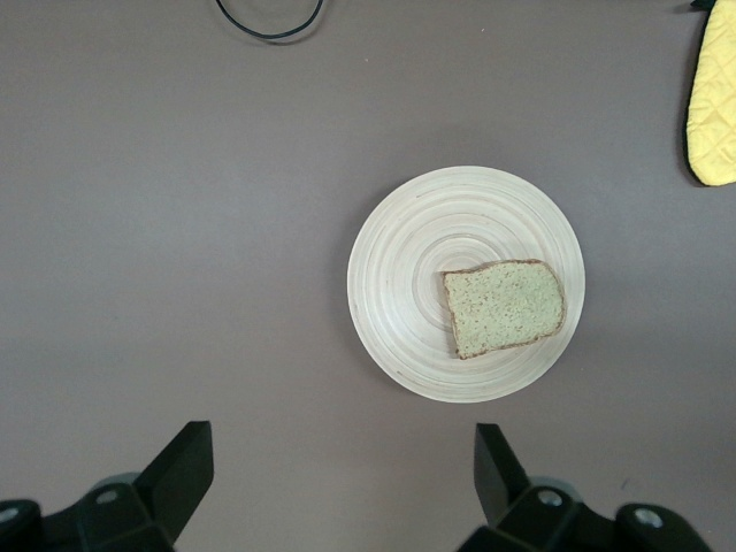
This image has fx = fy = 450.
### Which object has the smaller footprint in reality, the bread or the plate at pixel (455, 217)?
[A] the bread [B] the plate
[A]

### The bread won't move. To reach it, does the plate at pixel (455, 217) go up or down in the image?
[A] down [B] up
[A]

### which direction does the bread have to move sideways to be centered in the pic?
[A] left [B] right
[A]

